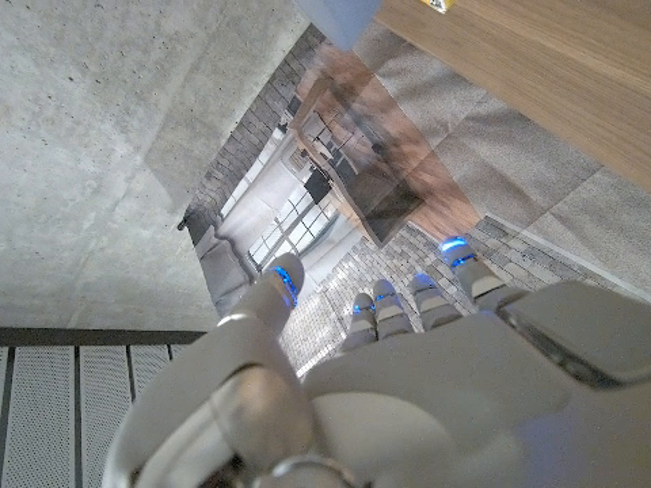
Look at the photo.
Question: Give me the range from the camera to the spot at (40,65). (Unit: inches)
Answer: Estimated at 27.6 inches.

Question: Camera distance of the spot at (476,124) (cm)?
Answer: Close to 56.2 centimeters.

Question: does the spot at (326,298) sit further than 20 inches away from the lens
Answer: yes

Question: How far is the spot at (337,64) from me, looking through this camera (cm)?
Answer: That's 80.5 centimeters.

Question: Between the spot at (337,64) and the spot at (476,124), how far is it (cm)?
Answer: About 41.4 centimeters.

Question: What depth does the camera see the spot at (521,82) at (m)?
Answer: Close to 0.430 meters.

